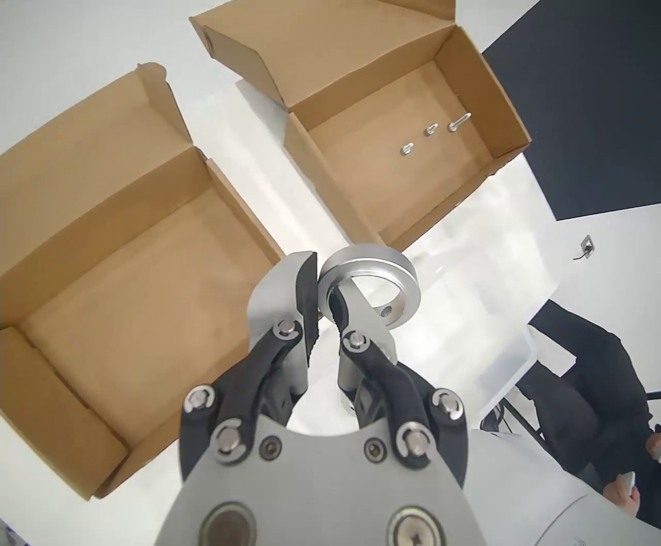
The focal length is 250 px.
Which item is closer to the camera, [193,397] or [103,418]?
[193,397]

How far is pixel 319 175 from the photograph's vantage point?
31.2cm

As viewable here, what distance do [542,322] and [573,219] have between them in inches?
39.33

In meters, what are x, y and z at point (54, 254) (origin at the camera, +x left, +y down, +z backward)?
(0.278, -0.022, -0.239)

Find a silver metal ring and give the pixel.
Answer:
[370, 290]

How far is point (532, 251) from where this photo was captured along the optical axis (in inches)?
17.91

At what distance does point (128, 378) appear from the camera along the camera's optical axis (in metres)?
0.292

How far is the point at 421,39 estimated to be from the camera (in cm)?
32.3

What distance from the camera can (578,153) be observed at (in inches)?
30.78

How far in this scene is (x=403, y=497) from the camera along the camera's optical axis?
51mm

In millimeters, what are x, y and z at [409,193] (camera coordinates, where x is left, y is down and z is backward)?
(-139, -130, -387)

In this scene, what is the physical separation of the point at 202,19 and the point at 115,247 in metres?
0.362

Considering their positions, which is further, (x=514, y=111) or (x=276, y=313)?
(x=514, y=111)

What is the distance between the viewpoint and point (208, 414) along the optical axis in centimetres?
6.8

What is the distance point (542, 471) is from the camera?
33.9 cm

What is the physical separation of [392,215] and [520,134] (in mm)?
241

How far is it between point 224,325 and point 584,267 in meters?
2.287

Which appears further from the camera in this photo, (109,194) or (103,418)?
(103,418)
